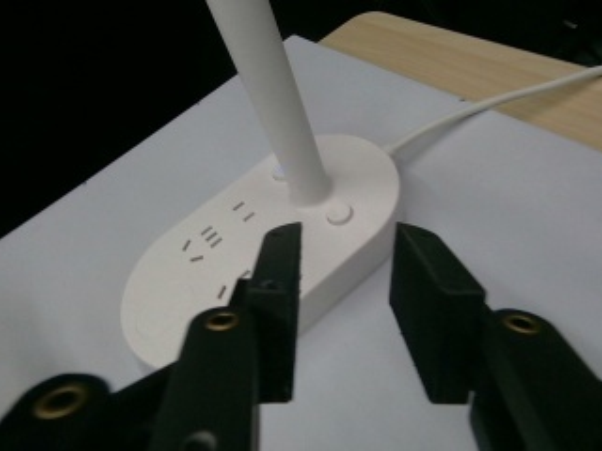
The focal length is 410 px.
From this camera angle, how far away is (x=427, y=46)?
384 mm

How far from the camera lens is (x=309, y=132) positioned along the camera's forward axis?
0.668 ft

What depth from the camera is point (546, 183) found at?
0.236 m

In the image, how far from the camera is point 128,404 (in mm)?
65

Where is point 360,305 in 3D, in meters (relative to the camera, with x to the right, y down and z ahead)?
(0.033, 0.044, 0.224)

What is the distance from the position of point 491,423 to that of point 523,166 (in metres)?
0.220

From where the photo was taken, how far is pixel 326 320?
22.4 centimetres

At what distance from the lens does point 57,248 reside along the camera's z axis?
0.322m

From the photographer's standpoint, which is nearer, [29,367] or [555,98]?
[29,367]

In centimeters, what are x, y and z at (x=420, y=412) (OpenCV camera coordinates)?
(5.4, 8.5, 18.4)

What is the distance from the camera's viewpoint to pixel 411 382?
193 mm

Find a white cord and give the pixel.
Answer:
(508, 96)

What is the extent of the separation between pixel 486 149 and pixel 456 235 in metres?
0.071

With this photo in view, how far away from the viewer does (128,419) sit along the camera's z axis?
0.211 ft

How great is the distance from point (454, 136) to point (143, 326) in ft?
0.753

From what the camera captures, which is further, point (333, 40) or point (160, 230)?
point (333, 40)

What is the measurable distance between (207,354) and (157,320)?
17.1cm

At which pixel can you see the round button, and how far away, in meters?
(339, 215), 0.224 meters

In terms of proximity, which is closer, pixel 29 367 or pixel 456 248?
pixel 456 248
